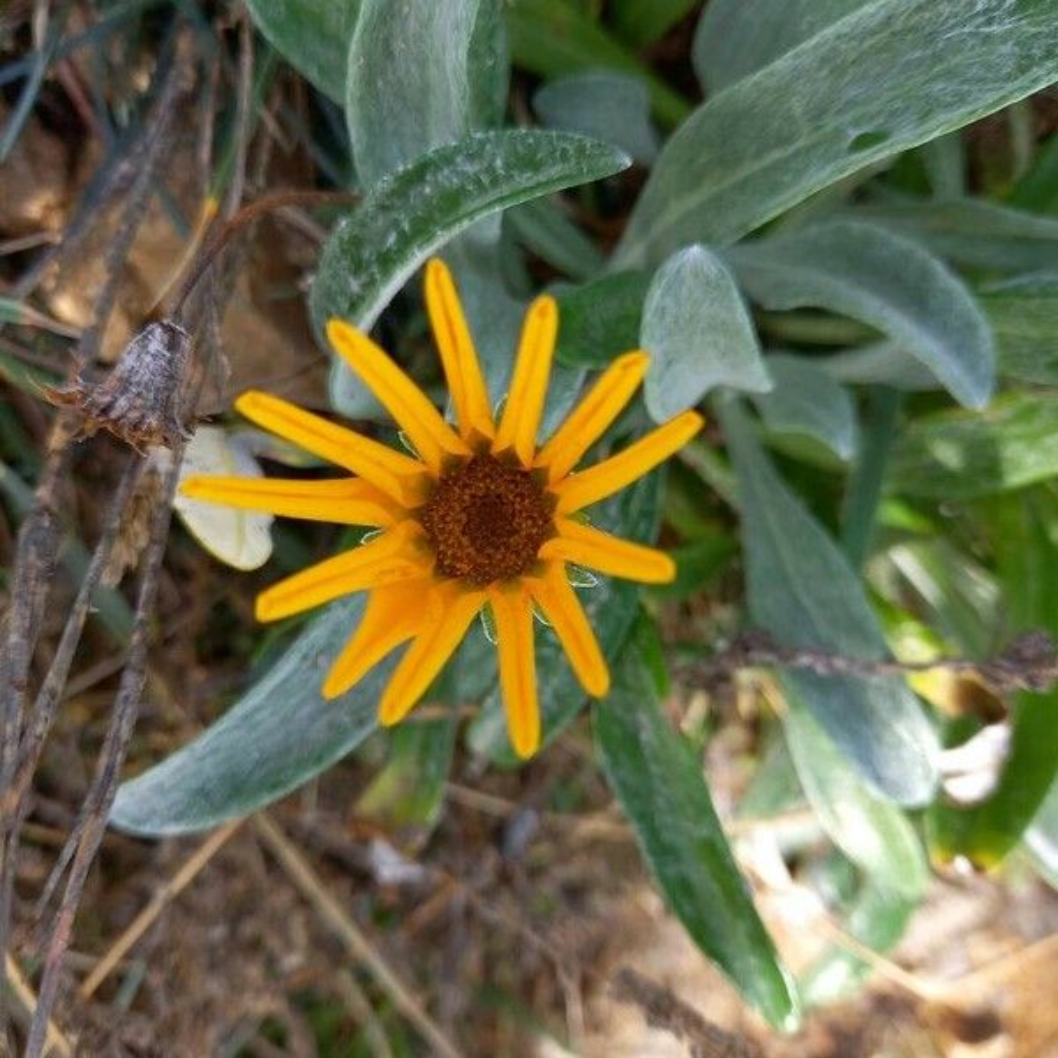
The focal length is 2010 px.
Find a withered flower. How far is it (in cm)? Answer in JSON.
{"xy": [136, 390], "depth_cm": 19.4}
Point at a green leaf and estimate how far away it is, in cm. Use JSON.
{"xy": [827, 625], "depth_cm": 26.1}
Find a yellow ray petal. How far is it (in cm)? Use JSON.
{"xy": [298, 498], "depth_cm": 18.1}
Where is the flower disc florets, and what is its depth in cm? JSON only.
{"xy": [487, 521], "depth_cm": 19.0}
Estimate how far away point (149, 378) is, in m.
0.194
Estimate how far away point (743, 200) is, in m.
0.222
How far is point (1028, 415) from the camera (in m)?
0.255
